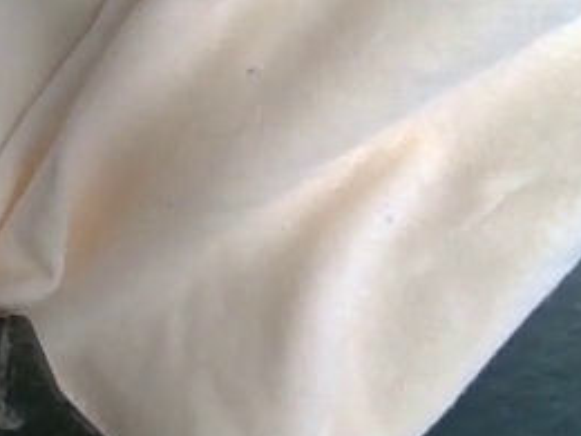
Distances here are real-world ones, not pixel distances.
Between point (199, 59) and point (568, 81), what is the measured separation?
47 mm

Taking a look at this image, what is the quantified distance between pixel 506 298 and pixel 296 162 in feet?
0.115

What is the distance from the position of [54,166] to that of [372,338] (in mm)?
51

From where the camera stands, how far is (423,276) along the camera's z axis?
14.2 centimetres

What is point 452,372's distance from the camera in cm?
14.7

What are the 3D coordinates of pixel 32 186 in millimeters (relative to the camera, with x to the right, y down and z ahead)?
(-37, -5, 135)

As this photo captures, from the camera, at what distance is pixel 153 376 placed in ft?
0.471

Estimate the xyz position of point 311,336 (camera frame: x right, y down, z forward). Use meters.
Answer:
(0.002, 0.016, 0.140)

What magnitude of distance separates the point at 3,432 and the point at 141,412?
2.15 inches

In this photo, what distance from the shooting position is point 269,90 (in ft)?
0.433

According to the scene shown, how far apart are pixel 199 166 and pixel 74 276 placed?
0.025 m

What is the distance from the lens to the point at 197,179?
13.5 cm

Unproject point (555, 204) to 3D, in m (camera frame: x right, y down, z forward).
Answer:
(0.033, -0.002, 0.141)

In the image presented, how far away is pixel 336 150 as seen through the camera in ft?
0.442

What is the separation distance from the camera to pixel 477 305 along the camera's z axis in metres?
0.144

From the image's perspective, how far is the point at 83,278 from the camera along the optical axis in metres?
0.139

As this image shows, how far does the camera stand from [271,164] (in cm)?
13.4
